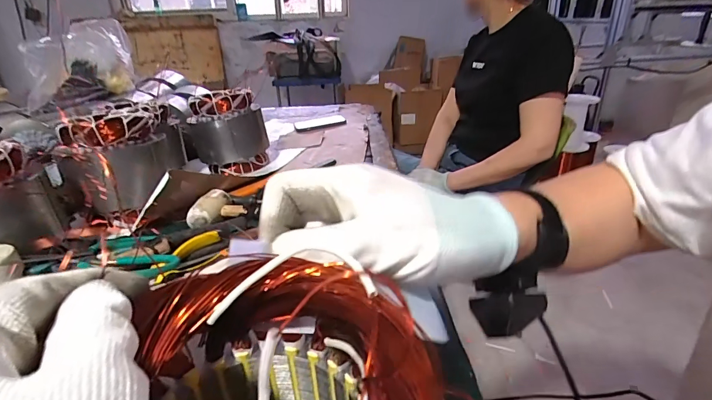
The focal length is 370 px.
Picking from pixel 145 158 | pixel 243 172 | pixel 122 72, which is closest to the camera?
pixel 145 158

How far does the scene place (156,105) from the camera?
726mm

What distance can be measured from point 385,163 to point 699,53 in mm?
2253

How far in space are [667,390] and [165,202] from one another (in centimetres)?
141.4

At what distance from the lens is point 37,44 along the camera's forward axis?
94.3 centimetres

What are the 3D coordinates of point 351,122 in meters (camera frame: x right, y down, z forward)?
(-0.013, -0.233, 1.121)

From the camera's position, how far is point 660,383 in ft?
3.605

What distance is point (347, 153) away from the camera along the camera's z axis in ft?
2.884

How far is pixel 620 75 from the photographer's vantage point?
234.3 cm

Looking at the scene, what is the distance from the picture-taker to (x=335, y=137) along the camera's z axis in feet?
3.244

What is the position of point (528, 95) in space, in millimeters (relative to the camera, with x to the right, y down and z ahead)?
(522, -316, 1121)

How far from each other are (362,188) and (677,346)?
140.4 centimetres

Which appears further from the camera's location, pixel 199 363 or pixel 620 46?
pixel 620 46

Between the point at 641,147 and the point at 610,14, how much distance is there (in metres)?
2.023

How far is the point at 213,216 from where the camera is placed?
1.789 ft

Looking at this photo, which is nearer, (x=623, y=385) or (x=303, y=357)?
(x=303, y=357)

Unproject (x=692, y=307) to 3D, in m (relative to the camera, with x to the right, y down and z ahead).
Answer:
(1.013, 0.324, 1.118)

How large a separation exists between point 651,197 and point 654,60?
2.422 metres

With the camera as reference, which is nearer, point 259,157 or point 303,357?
point 303,357

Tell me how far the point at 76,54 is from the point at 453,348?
118.8cm

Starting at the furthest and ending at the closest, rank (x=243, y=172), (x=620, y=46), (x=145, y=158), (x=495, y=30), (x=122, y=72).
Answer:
(x=620, y=46), (x=122, y=72), (x=495, y=30), (x=243, y=172), (x=145, y=158)

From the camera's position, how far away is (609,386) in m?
1.124

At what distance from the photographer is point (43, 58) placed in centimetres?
92.3
